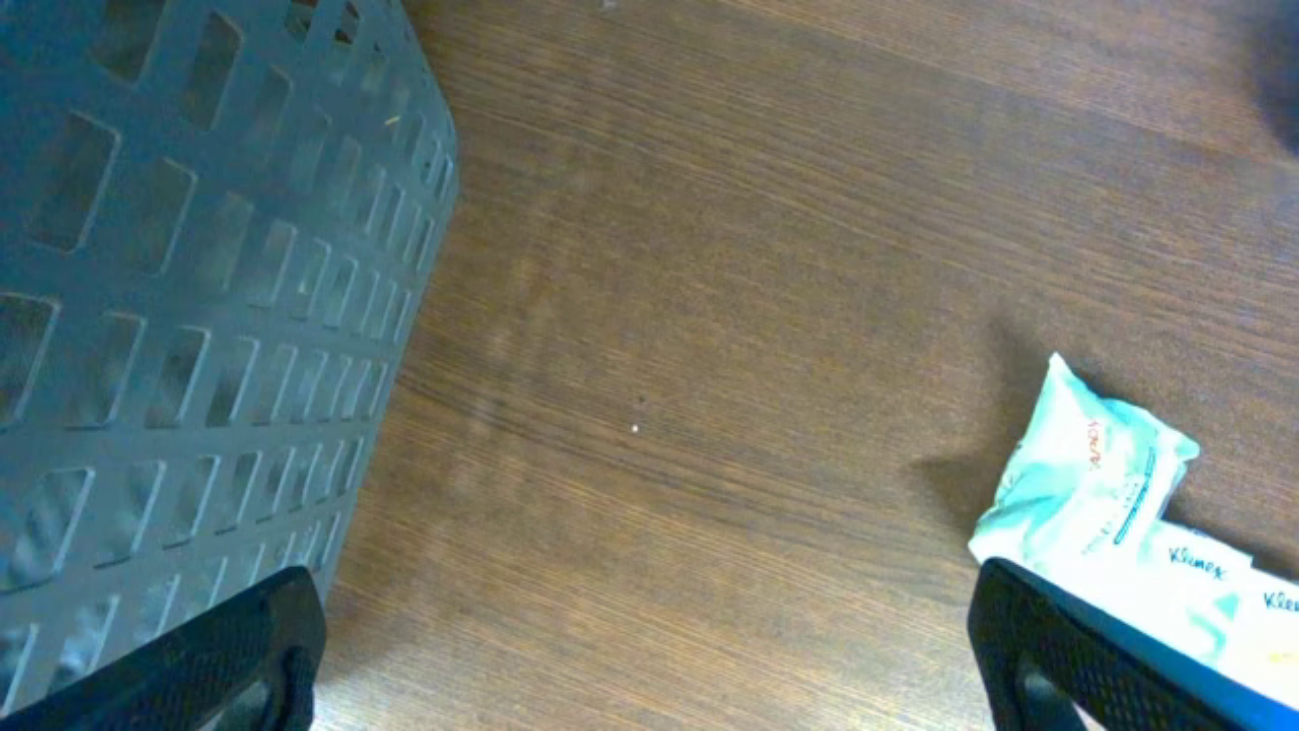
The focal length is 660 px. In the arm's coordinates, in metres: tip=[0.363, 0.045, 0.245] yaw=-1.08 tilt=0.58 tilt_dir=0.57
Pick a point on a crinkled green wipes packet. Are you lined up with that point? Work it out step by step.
Crinkled green wipes packet: pixel (1092, 474)
Going straight down, the gripper lands at: (676, 490)
Offset right in the image ~ 0.194 m
Offset up in the image ~ 0.011 m
Image right, in the arm's axes = (cos(yaw), sin(yaw)) = (cos(-1.08), sin(-1.08)) = (0.471, -0.882)
Image up, in the arm's axes = (-sin(yaw), cos(yaw)) = (0.882, 0.471)
Move = offset right * image right + offset up * image up = 0.194 * (0.471, -0.882) + 0.011 * (0.882, 0.471) = (0.101, -0.166) m
Goal = tip + move = (0.363, 0.045) + (0.101, -0.166) = (0.464, -0.121) m
Length of the move = sqrt(0.101**2 + (-0.166)**2) = 0.194 m
Lined up (within 0.02 m)? 0.194 >= 0.02, so no
